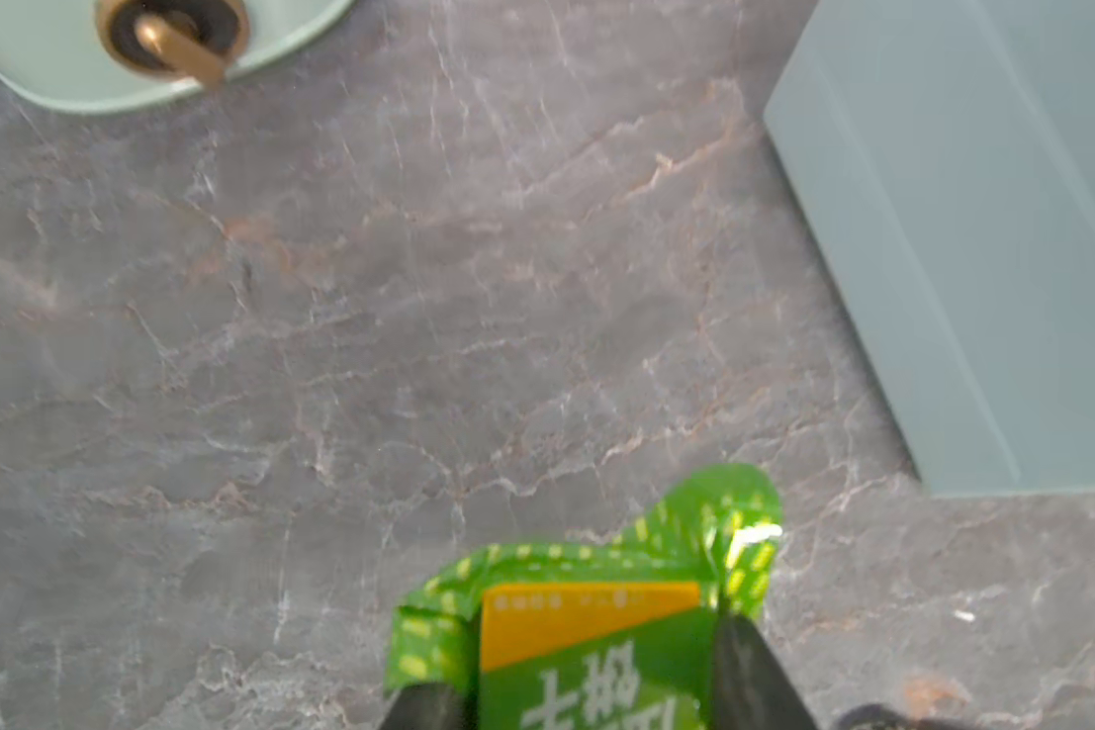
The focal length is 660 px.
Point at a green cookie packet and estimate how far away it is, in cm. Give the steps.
Location: (573, 633)
Opposite edges: (388, 661), (710, 661)
Size in pixels = 710 - 388 = 322 px
Real size ≈ 4.1 cm
Distance from the camera = focal length · real size / size in pixels = 660 · 4.1 / 322 = 8.4 cm
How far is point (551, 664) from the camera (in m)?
0.083
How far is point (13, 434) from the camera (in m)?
0.205
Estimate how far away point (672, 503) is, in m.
0.100
